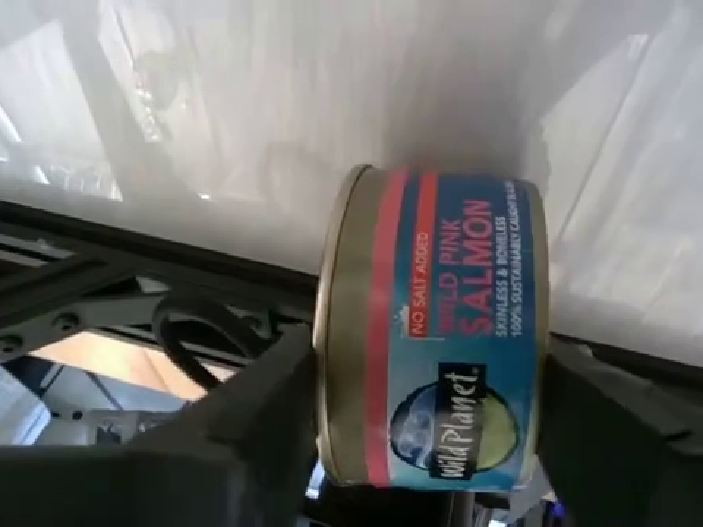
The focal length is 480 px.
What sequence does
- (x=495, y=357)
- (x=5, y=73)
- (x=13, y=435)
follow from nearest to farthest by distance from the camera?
(x=495, y=357), (x=5, y=73), (x=13, y=435)

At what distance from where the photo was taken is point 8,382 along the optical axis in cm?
226.6

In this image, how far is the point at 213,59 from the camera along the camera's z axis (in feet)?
0.453

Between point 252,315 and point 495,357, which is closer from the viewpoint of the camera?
point 495,357

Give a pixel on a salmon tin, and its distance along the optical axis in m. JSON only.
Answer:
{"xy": [434, 325], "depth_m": 0.089}

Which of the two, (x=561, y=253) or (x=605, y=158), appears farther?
(x=561, y=253)

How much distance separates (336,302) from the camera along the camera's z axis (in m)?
0.093

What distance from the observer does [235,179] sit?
172 mm

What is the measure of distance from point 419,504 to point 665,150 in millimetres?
125

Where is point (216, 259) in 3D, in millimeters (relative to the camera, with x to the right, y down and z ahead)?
(-58, -2, 206)

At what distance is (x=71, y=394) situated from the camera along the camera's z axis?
2659 millimetres

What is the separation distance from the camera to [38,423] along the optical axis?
256.6 centimetres

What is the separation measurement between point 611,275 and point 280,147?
0.119 meters

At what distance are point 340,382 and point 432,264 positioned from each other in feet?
0.097

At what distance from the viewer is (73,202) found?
0.692 ft

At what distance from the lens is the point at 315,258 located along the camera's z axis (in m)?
0.192

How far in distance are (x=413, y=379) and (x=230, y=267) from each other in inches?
5.29

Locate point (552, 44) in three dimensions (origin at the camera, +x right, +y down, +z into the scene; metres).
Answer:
(0.048, -0.052, 0.108)
